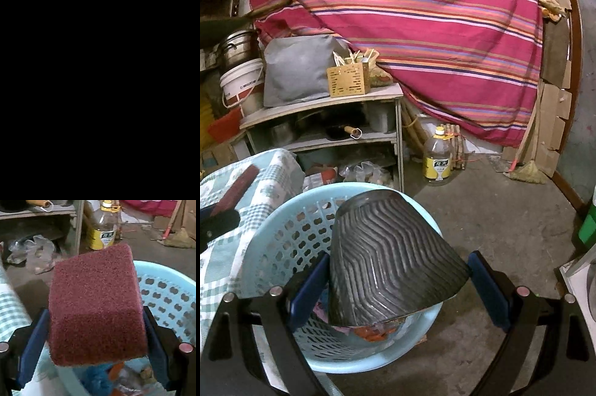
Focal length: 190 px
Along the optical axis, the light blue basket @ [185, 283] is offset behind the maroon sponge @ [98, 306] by 183 mm.
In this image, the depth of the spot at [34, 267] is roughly 909 mm.
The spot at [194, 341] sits 297 mm from the camera.
